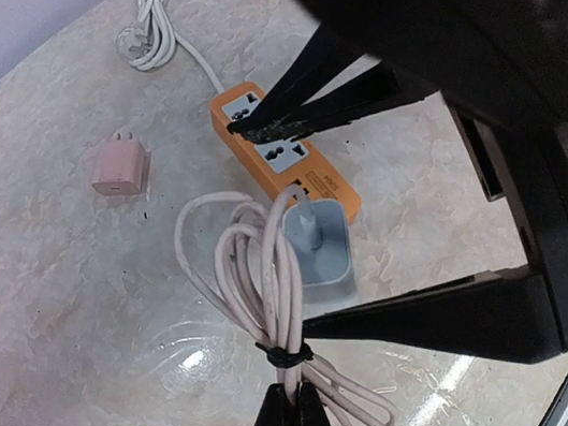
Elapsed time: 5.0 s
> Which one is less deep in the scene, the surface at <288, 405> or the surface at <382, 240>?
the surface at <288, 405>
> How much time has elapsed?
5.0 s
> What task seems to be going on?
A gripper seems to be handling a bundled white cable near a power strip.
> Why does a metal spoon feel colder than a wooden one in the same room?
Metal conducts heat away from your hand faster than wood does.
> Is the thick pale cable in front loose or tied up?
Bundled with a black tie
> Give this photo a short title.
Gripper, Cables and Power Strip
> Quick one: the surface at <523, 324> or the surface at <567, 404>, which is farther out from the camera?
the surface at <567, 404>
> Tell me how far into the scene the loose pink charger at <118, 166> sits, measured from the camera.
11.9 inches
